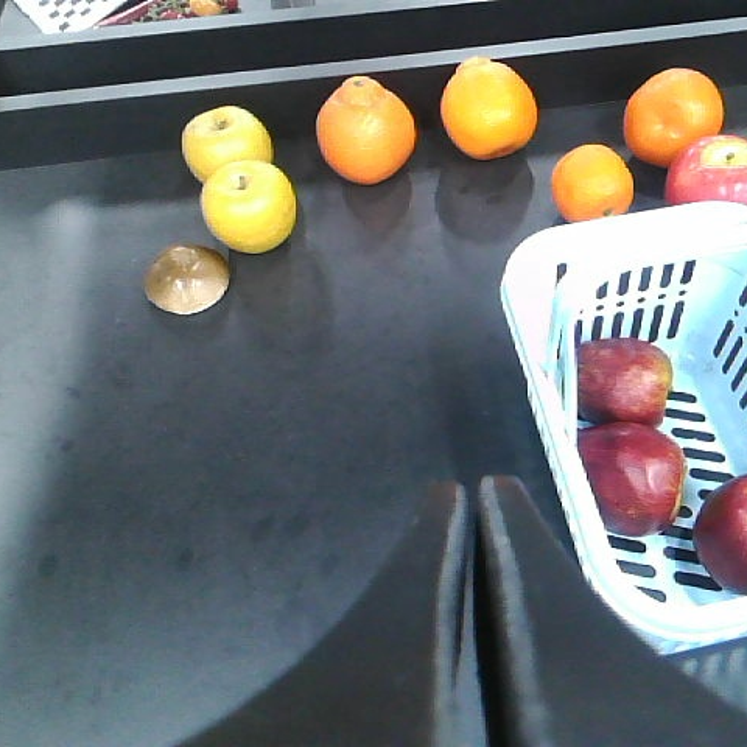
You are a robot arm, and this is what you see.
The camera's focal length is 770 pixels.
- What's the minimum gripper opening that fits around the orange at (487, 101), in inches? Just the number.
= 3.7
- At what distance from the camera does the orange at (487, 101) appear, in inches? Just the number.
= 28.4
